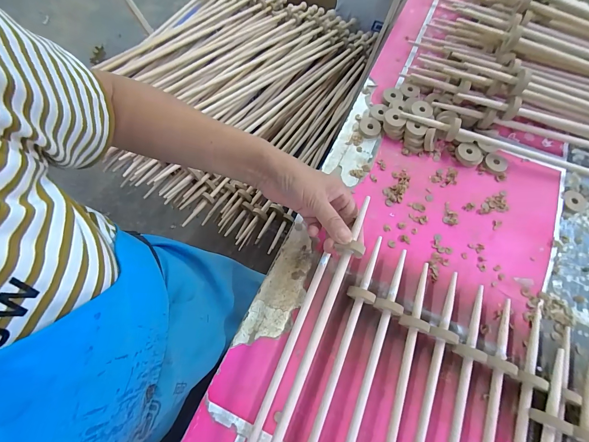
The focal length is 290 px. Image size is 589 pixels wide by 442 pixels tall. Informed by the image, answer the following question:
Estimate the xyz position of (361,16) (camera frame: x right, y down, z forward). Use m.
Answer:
(0.191, -0.580, 0.817)

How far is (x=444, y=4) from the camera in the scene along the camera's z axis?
57.9 cm

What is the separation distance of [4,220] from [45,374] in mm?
90

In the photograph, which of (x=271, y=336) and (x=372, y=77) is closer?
(x=271, y=336)

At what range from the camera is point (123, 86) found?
0.314m

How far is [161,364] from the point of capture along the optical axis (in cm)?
30.3

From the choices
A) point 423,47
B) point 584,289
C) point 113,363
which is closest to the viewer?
point 113,363

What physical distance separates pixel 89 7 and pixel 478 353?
214.6 centimetres

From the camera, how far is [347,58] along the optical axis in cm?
78.1

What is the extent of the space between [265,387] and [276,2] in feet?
3.274

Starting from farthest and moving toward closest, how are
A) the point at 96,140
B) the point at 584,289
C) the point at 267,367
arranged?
the point at 584,289
the point at 267,367
the point at 96,140

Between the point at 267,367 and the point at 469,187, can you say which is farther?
the point at 469,187

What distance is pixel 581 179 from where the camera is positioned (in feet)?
1.506

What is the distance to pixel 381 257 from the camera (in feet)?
1.330

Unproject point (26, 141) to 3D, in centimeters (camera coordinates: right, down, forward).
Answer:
(-18.5, -5.5, 19.9)

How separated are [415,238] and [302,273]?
171 millimetres

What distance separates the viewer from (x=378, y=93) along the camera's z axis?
19.89 inches

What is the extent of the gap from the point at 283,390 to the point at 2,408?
0.263 metres

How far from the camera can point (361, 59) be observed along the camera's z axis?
79.8 centimetres

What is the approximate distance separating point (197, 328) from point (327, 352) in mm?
163

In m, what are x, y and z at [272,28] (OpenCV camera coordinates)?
(-0.062, -0.546, 0.819)

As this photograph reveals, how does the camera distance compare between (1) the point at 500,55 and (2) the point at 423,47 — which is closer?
(1) the point at 500,55

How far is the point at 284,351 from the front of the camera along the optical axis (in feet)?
1.163
